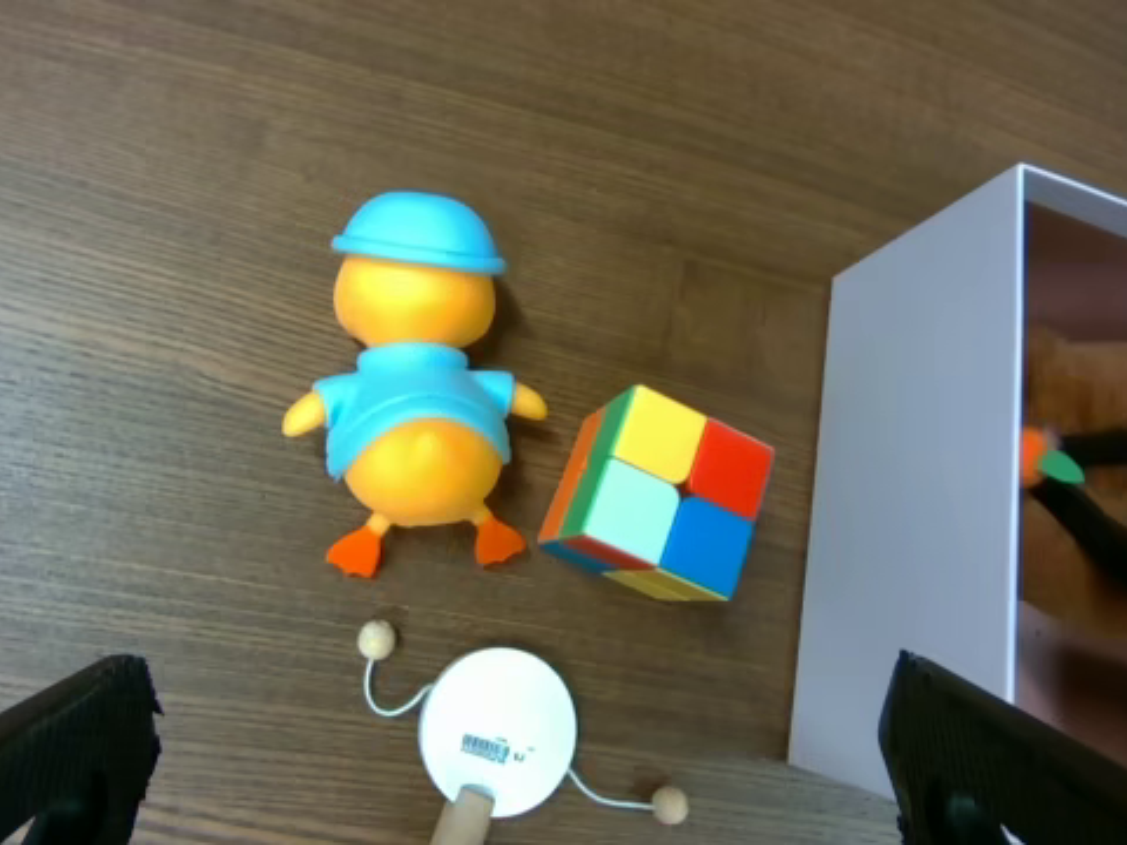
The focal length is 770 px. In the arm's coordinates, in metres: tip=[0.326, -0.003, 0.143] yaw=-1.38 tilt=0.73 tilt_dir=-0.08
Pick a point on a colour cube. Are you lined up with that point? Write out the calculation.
Colour cube: pixel (653, 508)
Spot straight below the gripper: (403, 641)
Offset right in the picture ≈ 0.066 m
Offset up in the picture ≈ 0.039 m
Picture right, in the arm's axes = (cos(yaw), sin(yaw)) = (cos(-1.38), sin(-1.38)) = (0.190, -0.982)
Picture up, in the arm's axes = (-sin(yaw), cos(yaw)) = (0.982, 0.190)
Move = offset right × picture right + offset up × picture up = 0.066 × (0.190, -0.982) + 0.039 × (0.982, 0.190) = (0.051, -0.057) m
New position = tip + move = (0.326, -0.003) + (0.051, -0.057) = (0.377, -0.060) m
Length of the move = √(0.051² + (-0.057)²) = 0.076 m
Lined up (within 0.02 m)? 0.076 ≥ 0.02, so no
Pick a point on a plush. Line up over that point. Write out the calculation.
Plush: pixel (1102, 386)
Spot straight below the gripper: (403, 641)
Offset right in the picture ≈ 0.229 m
Offset up in the picture ≈ 0.086 m
Picture right, in the arm's axes = (cos(yaw), sin(yaw)) = (cos(-1.38), sin(-1.38)) = (0.190, -0.982)
Picture up, in the arm's axes = (-sin(yaw), cos(yaw)) = (0.982, 0.190)
Move = offset right × picture right + offset up × picture up = 0.229 × (0.190, -0.982) + 0.086 × (0.982, 0.190) = (0.128, -0.209) m
New position = tip + move = (0.326, -0.003) + (0.128, -0.209) = (0.454, -0.212) m
Length of the move = √(0.128² + (-0.209)²) = 0.245 m
Lined up already (within 0.02 m)? 0.245 ≥ 0.02, so no
